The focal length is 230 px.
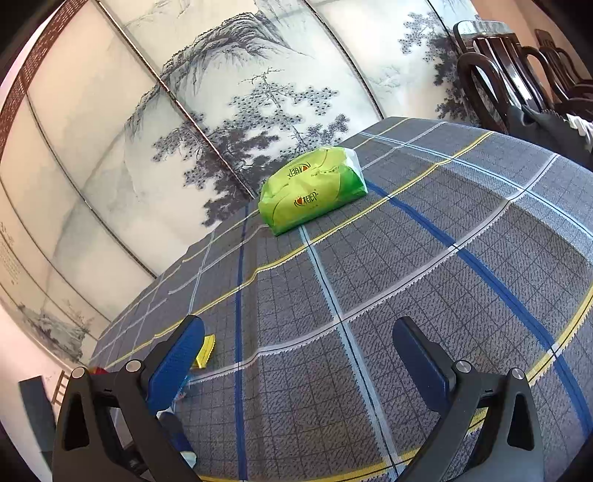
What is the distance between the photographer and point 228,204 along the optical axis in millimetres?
655

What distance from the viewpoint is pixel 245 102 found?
0.516 meters

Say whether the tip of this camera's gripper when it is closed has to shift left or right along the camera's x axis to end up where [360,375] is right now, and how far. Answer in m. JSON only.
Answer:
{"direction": "right", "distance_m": 0.038}

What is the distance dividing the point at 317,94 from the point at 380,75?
0.238 metres

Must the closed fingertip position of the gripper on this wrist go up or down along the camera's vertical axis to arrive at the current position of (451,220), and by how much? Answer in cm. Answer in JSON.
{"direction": "up", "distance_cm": 6.3}

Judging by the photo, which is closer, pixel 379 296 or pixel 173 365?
pixel 173 365

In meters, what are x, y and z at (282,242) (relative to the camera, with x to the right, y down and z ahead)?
(-0.019, -0.011, 0.288)

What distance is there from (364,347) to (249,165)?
0.591 meters

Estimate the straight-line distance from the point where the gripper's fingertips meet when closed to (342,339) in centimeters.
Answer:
4.5

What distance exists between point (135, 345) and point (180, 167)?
48.7cm

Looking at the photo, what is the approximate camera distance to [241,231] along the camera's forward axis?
41.4cm

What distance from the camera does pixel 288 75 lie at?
502 mm

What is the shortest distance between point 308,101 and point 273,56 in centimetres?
17.7

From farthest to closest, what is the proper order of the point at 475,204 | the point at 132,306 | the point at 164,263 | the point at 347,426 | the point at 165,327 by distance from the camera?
the point at 164,263
the point at 132,306
the point at 165,327
the point at 475,204
the point at 347,426

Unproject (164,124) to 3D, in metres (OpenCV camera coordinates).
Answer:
(-0.377, -0.358, 0.488)

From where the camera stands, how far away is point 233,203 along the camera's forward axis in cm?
65.7

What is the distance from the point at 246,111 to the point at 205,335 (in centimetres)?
56.2

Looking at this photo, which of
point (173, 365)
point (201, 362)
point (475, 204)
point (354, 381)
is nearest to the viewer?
point (173, 365)

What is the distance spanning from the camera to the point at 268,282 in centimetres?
24.1

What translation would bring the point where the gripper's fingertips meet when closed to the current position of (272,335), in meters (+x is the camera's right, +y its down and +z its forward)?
(-0.022, 0.035, 0.053)

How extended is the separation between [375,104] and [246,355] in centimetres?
76.0

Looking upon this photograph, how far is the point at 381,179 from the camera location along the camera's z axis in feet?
0.889

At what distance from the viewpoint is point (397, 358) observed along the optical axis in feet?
0.383

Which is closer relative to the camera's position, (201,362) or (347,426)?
(347,426)

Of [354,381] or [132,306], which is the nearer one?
[354,381]

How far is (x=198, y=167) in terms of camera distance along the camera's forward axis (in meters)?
0.579

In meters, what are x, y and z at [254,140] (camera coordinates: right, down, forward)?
(-0.120, -0.308, 0.577)
